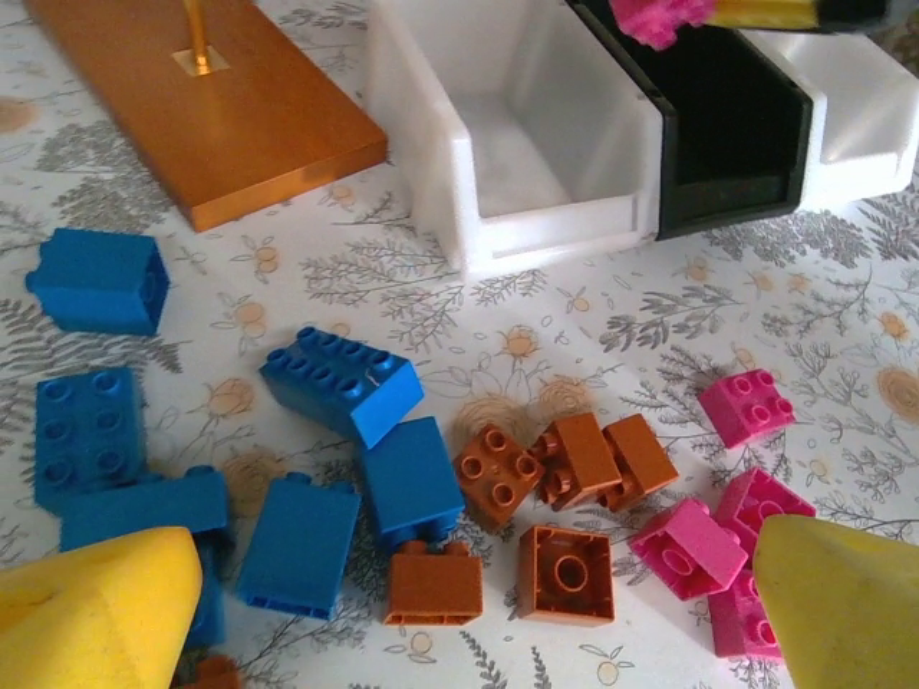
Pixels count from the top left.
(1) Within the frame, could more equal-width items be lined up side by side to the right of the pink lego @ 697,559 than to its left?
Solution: No
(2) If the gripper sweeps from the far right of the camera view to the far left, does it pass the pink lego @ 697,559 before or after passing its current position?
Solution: Before
